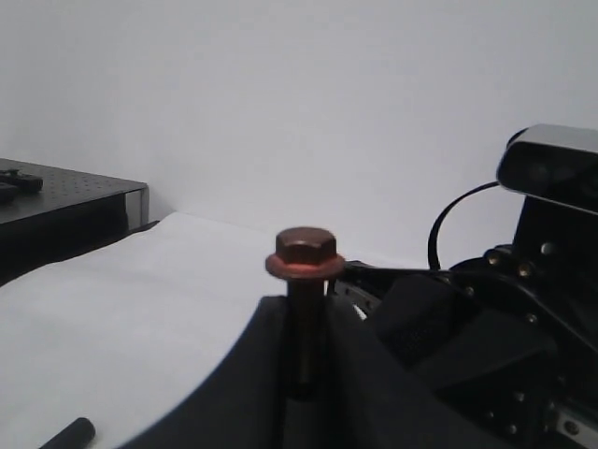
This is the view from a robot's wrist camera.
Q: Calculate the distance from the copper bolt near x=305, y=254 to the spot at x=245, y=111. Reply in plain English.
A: I get 694 mm.
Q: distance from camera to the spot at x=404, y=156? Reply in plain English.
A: The spot at x=404, y=156 sits about 715 mm away.
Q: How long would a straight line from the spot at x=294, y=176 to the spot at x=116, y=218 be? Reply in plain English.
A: Just about 300 mm.
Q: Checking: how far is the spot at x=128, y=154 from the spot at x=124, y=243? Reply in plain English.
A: Close to 251 mm.
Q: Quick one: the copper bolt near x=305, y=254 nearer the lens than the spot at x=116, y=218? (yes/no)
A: yes
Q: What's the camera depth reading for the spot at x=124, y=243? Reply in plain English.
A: Roughly 670 mm from the viewpoint.
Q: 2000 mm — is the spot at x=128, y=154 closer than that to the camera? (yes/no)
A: yes
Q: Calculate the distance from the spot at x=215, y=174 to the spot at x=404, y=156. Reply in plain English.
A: That's roughly 328 mm.
